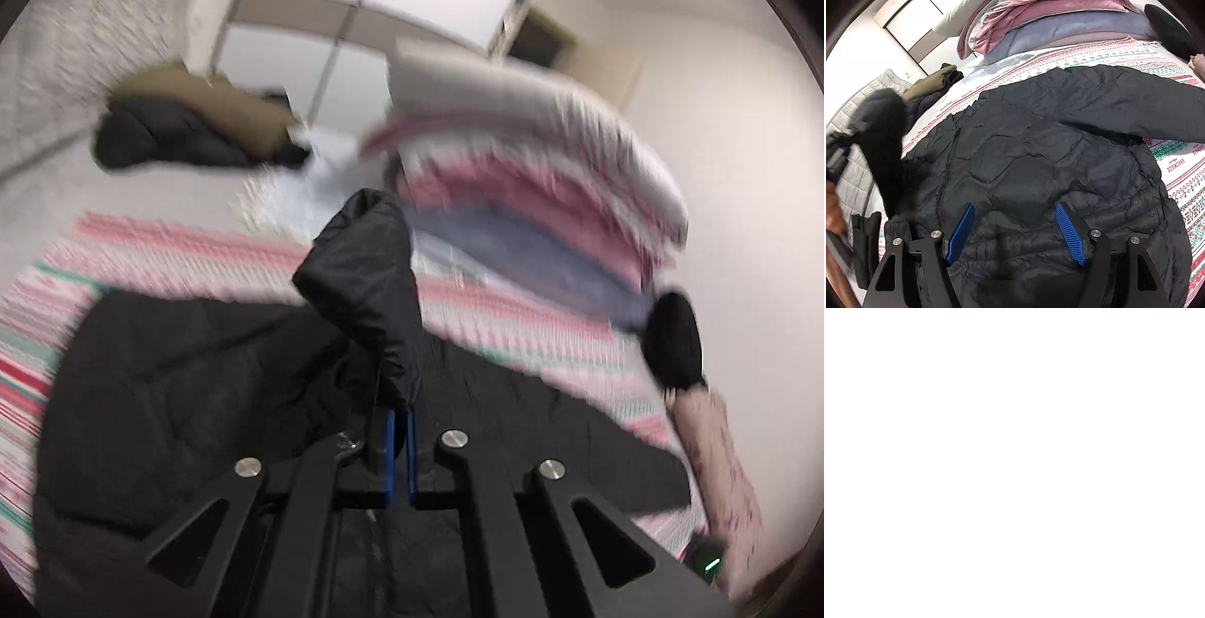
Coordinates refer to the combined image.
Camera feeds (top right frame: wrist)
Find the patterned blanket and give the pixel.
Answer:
[1181,170]

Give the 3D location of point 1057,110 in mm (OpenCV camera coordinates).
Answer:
(64, -84, 205)

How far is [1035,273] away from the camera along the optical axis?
0.11m

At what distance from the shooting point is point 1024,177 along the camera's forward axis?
0.17 meters

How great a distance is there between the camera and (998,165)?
197 millimetres

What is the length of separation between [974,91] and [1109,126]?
0.47m

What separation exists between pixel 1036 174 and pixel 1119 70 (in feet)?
0.81

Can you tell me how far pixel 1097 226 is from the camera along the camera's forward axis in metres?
0.11

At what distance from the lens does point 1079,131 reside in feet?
0.55

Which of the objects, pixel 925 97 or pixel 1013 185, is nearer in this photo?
pixel 1013 185

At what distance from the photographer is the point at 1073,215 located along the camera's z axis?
0.09 meters

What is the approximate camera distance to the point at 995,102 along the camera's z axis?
1.005ft

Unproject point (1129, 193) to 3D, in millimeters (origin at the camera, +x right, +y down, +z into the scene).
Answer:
(114, 28, 110)

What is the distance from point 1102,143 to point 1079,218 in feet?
0.34

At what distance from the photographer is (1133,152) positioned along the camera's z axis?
0.409ft

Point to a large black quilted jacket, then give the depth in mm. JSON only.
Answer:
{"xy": [1039, 151], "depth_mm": 180}

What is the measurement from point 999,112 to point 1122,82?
237 millimetres

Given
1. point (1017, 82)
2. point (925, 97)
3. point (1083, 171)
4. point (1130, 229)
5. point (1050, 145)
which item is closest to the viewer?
point (1130, 229)

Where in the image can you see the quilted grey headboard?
(857, 180)

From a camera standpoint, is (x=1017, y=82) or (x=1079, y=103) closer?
(x=1079, y=103)
